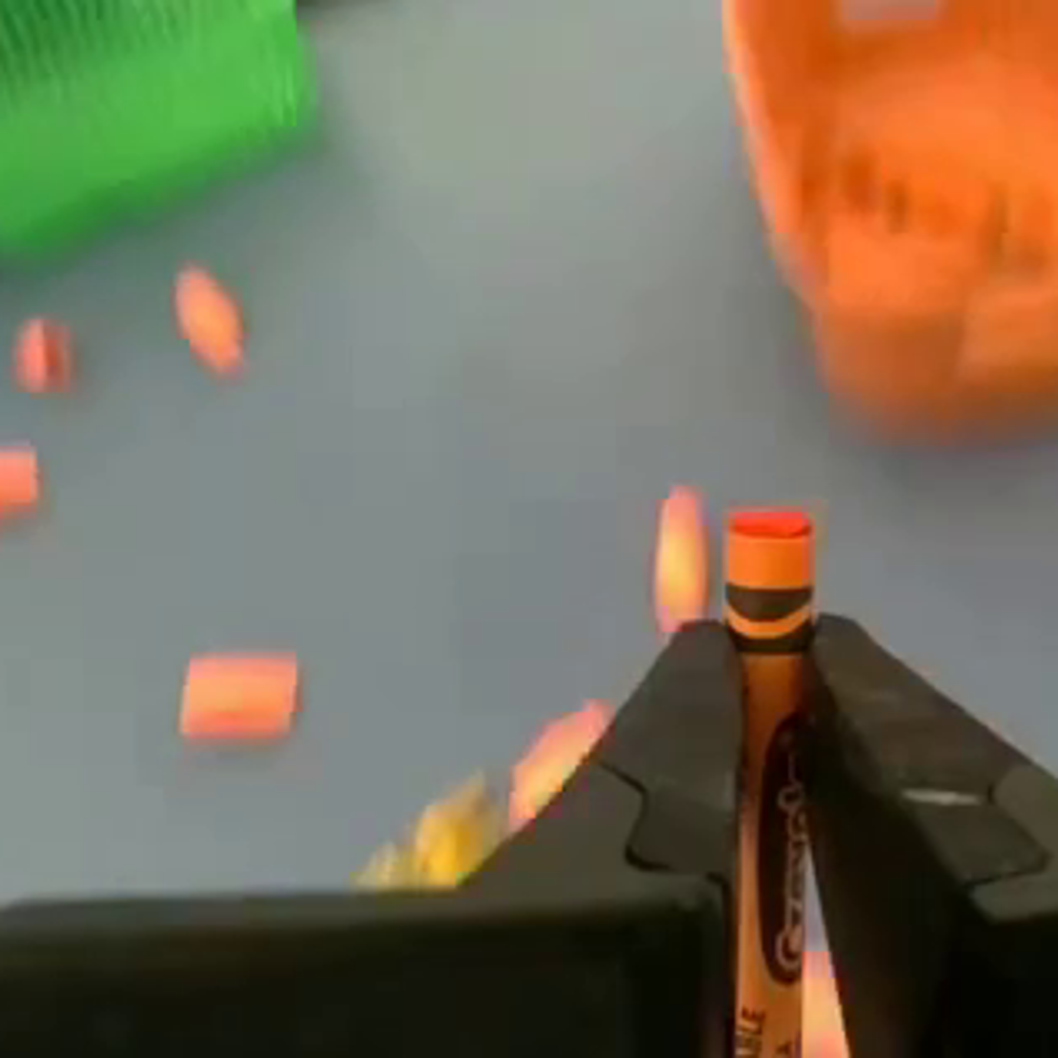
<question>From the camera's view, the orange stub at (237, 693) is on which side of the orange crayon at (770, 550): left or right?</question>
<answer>left</answer>
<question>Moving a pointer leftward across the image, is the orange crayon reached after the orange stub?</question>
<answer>no</answer>
